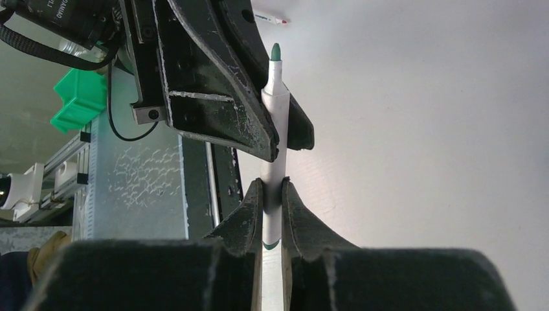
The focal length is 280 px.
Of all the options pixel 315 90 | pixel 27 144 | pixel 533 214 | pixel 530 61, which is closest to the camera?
pixel 533 214

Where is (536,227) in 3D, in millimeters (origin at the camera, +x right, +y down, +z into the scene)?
(214, 60, 228)

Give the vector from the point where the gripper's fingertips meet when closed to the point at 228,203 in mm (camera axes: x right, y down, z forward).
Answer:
(-72, 57, 280)

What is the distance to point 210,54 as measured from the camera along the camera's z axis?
12.8cm

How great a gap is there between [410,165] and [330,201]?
0.098m

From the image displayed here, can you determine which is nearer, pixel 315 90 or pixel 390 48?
pixel 390 48

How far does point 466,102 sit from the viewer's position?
27.5cm

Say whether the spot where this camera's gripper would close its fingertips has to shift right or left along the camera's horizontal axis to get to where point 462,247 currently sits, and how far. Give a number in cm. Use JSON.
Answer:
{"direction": "right", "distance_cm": 17.2}

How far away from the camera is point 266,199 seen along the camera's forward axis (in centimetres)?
13.6

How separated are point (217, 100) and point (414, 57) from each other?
0.263m

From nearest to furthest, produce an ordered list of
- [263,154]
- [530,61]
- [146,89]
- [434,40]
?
[263,154]
[146,89]
[530,61]
[434,40]

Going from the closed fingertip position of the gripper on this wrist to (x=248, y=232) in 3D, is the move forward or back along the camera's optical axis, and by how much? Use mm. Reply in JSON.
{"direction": "back", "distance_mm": 66}

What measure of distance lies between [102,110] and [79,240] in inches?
13.42

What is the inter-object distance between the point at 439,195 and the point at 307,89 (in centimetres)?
21.2

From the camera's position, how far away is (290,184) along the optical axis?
0.137m

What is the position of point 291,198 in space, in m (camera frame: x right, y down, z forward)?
(0.006, 0.018, 0.117)

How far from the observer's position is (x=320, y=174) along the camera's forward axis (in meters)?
0.351

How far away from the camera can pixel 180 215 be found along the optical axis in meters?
0.485

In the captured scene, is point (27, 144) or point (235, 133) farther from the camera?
point (27, 144)

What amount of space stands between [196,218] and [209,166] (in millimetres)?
87

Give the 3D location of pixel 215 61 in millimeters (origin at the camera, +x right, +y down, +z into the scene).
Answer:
(-28, -43, 128)

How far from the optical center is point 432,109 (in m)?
0.292

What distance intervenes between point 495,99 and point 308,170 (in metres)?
0.208

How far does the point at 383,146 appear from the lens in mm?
313

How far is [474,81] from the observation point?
0.900 ft

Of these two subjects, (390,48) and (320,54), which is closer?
(390,48)

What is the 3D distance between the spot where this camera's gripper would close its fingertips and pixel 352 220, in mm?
197
